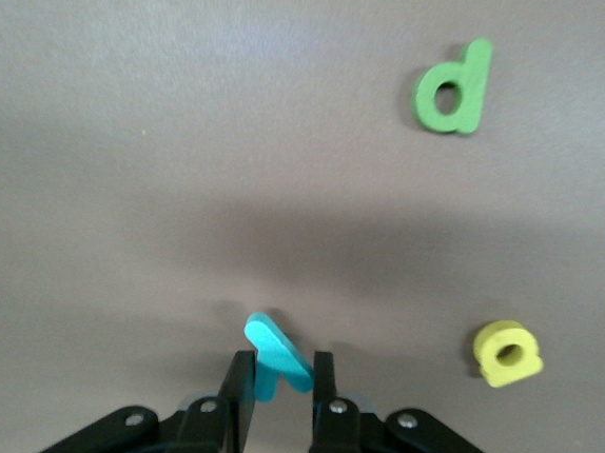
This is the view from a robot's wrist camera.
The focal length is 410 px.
> I'd like to know the distance between pixel (469, 16) and pixel (364, 190). [centimeters] Tell me briefly.
Somewhere around 7.4 cm.
> I'd like to know the distance between pixel (256, 262) and pixel (109, 409). [centimeters] Tell me briefly.
Somewhere around 9.4 cm.
> I'd like to know the distance between pixel (373, 92) and pixel (3, 257). [centimeters] Tell me briefly.
Somewhere around 15.9 cm.
> How far off is pixel (364, 190) from whoever took this picture? [centimeters] Tell me briefly.
Maybe 15.9 cm.
> In this picture, how far from the camera is pixel (469, 16)? [centimeters] Answer in a sentence.
The depth is 14.6 cm.
> Which has the larger depth value, pixel (109, 409) or pixel (373, 92)? Answer in a sentence.
The more distant is pixel (109, 409).
> What is the depth value of pixel (381, 207)? [centimeters] Answer in a sentence.
It's about 16.1 cm away.
